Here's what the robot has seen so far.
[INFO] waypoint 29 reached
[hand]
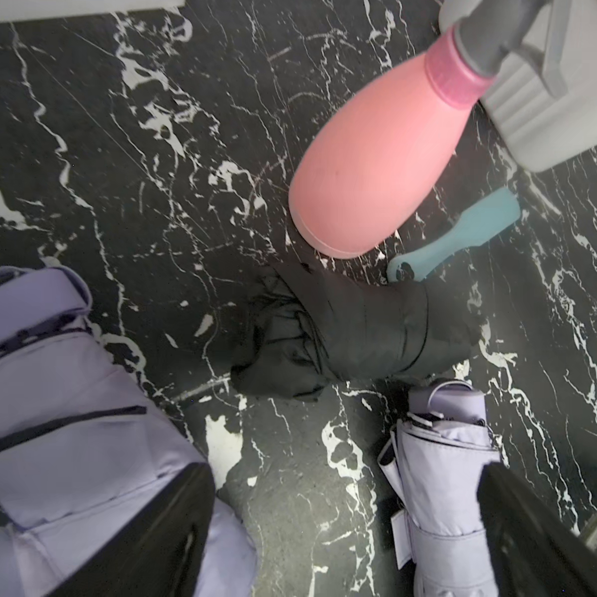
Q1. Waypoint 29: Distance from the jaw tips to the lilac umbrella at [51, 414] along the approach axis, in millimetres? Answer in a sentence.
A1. The fingertips would draw even with the lilac umbrella at [51, 414] after a forward move of 40 mm.

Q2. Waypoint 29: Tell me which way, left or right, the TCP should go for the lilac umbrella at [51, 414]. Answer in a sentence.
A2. Relative to the gripper, the lilac umbrella at [51, 414] is on the left.

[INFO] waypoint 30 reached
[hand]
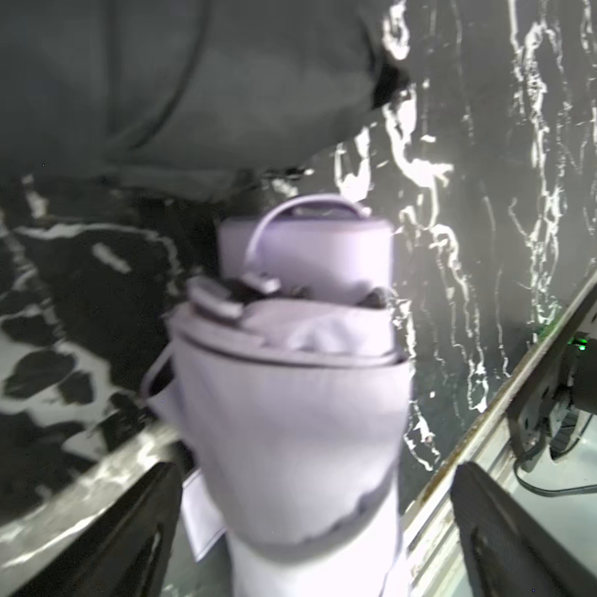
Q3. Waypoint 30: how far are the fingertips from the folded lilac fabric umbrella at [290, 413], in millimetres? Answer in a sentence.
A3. The distance from the fingertips to the folded lilac fabric umbrella at [290, 413] is 33 mm.

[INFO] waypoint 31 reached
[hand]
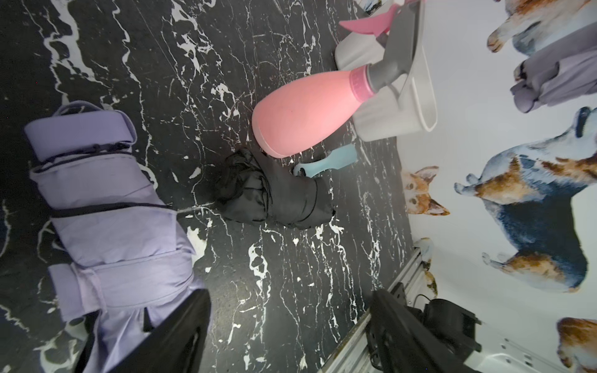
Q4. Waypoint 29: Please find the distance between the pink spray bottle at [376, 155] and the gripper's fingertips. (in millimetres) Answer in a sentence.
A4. The distance from the fingertips to the pink spray bottle at [376, 155] is 142 mm.

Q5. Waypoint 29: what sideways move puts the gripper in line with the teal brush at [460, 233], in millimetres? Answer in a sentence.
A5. Centering the tool tip on the teal brush at [460, 233] calls for a sideways translation of 103 mm to the right.

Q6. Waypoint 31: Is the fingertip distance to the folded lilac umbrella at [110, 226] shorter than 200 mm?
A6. yes

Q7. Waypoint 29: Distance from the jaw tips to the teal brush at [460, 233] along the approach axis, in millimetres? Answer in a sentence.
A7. Along where the gripper points, the separation between its tips and the teal brush at [460, 233] is 235 mm.

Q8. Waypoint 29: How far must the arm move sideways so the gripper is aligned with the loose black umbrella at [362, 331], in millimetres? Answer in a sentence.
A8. The left-right offset of the loose black umbrella at [362, 331] with respect to the end effector is 8 mm to the right.

